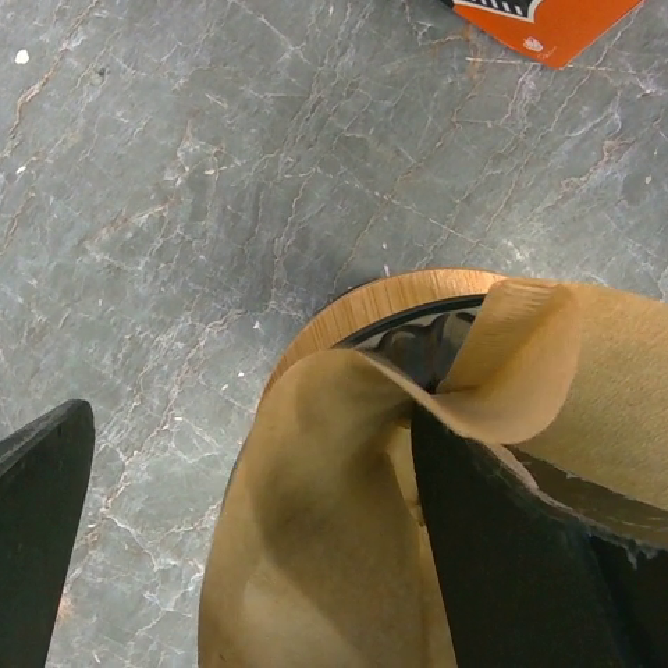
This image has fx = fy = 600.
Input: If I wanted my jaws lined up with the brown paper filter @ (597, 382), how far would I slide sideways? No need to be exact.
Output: Approximately 7cm to the right.
